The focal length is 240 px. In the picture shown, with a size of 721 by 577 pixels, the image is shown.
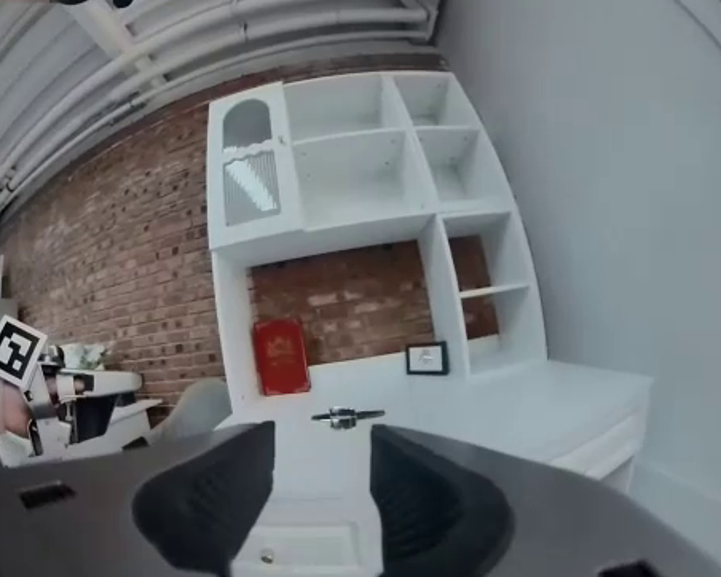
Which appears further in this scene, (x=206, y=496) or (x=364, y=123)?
(x=364, y=123)

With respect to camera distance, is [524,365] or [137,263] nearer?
[524,365]

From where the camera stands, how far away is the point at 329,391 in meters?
0.769

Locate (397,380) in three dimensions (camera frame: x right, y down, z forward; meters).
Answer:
(0.136, 0.317, 0.804)

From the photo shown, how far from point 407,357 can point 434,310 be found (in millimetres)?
200

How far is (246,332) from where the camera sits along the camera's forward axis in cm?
79.0

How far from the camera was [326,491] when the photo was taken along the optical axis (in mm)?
268

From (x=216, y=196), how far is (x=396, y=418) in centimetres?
81.6

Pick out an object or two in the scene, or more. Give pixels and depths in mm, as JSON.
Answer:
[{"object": "clip", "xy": [346, 415], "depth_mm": 482}]

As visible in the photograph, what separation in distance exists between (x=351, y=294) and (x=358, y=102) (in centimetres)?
82.7

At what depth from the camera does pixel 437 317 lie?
84.3cm

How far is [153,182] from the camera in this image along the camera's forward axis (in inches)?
38.22

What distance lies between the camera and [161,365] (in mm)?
856

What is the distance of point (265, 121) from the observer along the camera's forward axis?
2.336 ft

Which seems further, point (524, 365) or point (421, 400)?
point (524, 365)

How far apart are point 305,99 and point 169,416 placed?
1460 millimetres

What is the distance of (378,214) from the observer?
701 millimetres

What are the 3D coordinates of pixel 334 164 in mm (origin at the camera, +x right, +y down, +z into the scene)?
(-91, -479, 872)
